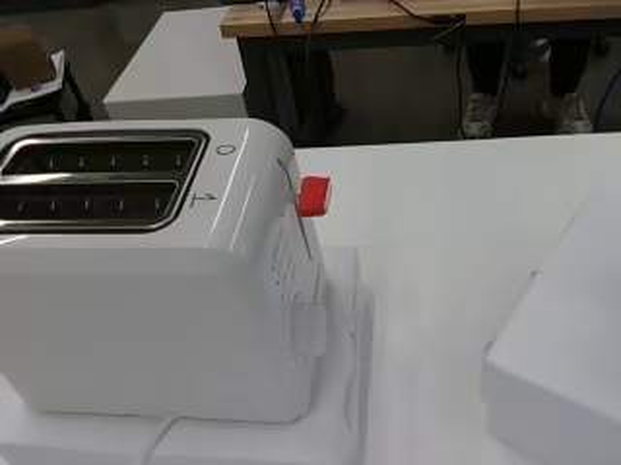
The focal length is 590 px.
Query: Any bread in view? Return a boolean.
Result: false
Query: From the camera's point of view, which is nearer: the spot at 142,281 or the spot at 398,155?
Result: spot at 142,281
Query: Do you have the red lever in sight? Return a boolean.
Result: true
